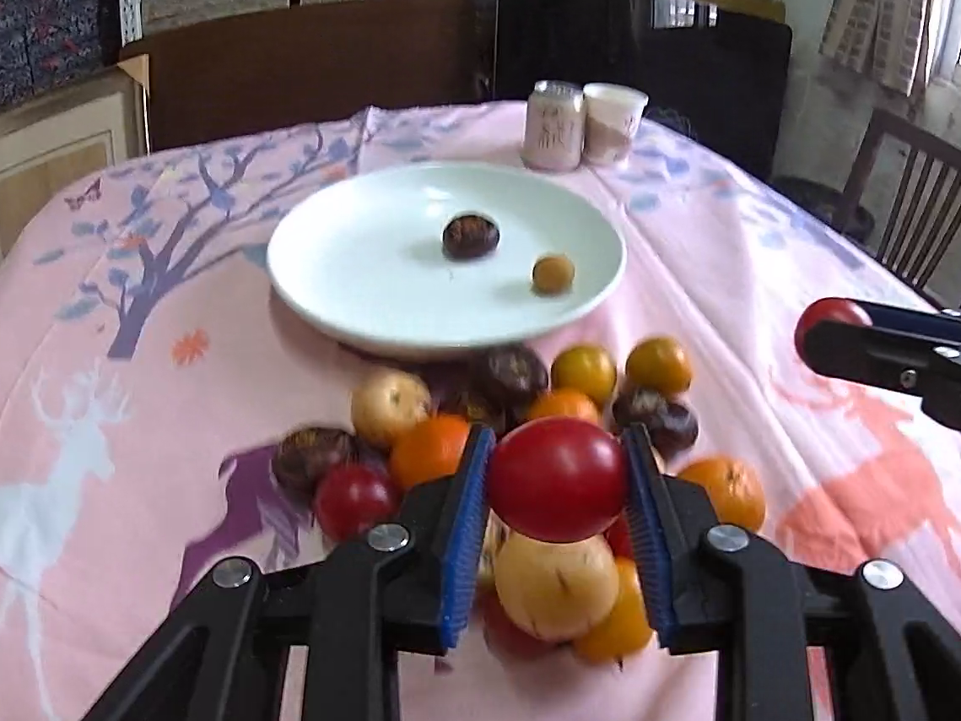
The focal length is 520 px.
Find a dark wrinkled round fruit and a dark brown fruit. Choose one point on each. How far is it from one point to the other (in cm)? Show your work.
Dark wrinkled round fruit: at (471, 235), depth ≈ 37.4 cm
Dark brown fruit: at (672, 425), depth ≈ 25.3 cm
Gap across the image ≈ 16.6 cm
Depth gap = 37.4 - 25.3 = 12.1 cm
Total distance = sqrt(gap across the image^2 + depth gap^2) = sqrt(16.6^2 + 12.1^2) = 20.5 cm
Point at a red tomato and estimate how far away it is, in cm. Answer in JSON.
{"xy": [555, 474], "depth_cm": 10.1}
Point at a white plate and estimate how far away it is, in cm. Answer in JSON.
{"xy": [359, 262], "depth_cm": 36.6}
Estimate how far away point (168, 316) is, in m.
0.30
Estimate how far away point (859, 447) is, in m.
0.27
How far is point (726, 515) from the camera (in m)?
0.20
